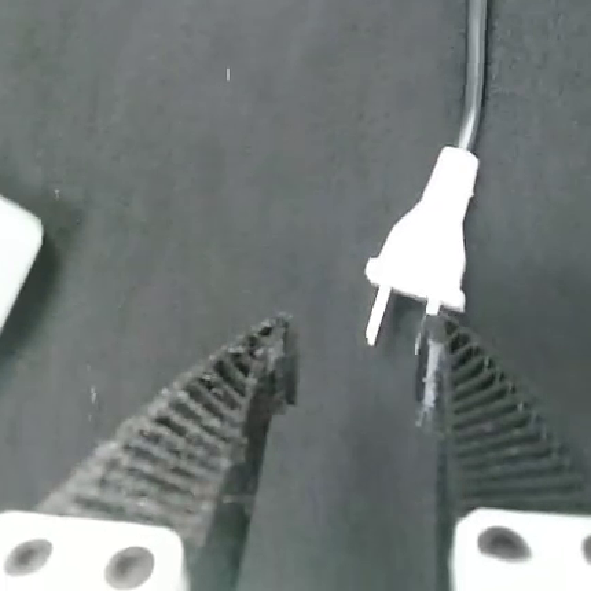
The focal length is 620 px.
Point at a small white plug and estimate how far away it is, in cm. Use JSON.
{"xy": [421, 261], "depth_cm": 15.8}
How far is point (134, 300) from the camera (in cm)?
16.9
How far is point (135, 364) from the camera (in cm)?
17.0
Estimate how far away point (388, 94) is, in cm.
16.2
